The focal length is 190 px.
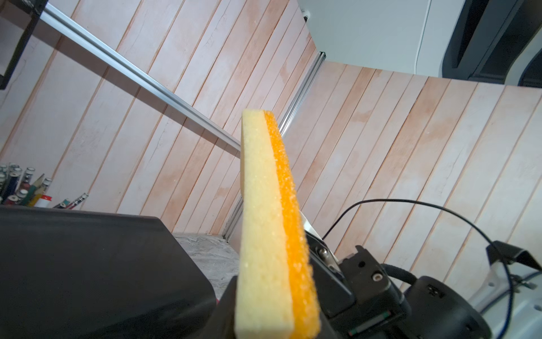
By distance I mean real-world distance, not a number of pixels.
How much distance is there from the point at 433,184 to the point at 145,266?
773 mm

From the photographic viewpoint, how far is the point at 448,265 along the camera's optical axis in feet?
1.767

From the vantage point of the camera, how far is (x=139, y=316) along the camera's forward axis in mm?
155

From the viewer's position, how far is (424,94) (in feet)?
2.220

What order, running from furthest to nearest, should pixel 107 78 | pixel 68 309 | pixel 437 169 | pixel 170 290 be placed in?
pixel 437 169
pixel 107 78
pixel 170 290
pixel 68 309

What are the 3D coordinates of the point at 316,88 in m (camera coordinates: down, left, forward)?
(-0.368, -0.232, 0.883)

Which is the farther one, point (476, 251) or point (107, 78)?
point (476, 251)

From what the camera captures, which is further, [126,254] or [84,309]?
[126,254]

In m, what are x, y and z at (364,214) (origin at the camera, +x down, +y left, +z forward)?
(0.136, -0.345, 0.667)

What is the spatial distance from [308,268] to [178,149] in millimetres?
614

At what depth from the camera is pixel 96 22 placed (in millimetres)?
374

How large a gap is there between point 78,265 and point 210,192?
598 mm

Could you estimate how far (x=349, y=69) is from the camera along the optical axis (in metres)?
0.832

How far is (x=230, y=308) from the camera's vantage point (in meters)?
0.070

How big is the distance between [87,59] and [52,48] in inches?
1.86

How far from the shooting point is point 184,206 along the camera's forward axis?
26.90 inches

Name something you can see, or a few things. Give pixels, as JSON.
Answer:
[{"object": "sponge", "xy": [270, 219]}]

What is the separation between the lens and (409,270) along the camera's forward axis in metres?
0.570
